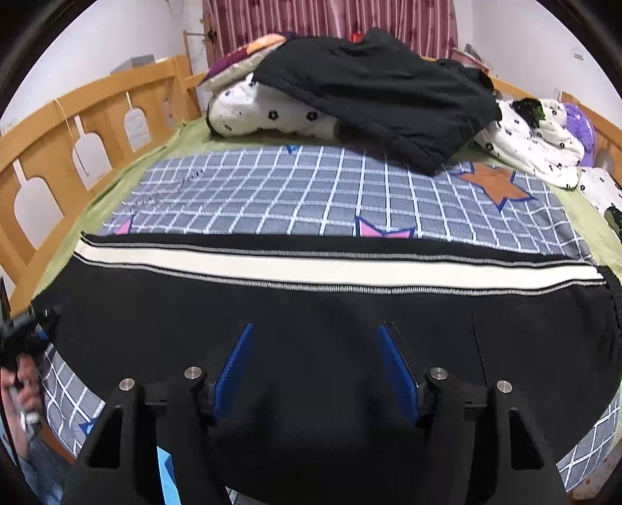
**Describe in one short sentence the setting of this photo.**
Clothes are laid out on a bed with a wooden frame.

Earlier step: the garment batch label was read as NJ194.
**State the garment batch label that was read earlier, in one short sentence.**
The garment batch label was NJ194.

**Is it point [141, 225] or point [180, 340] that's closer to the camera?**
point [180, 340]

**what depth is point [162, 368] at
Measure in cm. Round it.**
16 cm

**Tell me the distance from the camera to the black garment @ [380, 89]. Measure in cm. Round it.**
35 cm

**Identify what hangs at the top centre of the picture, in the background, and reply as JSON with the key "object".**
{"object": "curtain"}

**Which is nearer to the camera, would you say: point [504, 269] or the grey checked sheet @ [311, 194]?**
point [504, 269]

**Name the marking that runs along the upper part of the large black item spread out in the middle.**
A white stripe

